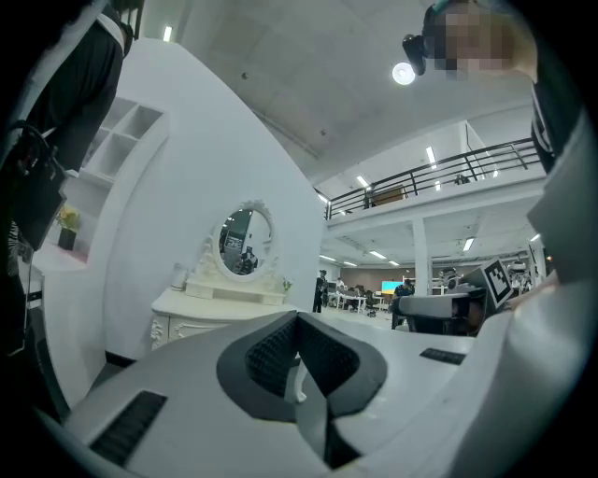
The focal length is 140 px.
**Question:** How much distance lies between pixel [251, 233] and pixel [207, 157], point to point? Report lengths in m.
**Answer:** 0.80 m.

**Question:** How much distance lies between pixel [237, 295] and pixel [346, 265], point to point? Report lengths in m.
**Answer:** 6.74 m.

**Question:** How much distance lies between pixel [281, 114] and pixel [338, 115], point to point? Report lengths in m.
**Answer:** 1.76 m.

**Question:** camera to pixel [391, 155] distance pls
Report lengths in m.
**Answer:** 4.01 m.

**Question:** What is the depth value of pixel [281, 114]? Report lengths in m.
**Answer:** 3.58 m.

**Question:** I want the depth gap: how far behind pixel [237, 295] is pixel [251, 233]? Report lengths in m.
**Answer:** 0.26 m.

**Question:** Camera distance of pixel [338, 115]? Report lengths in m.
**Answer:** 3.30 m.

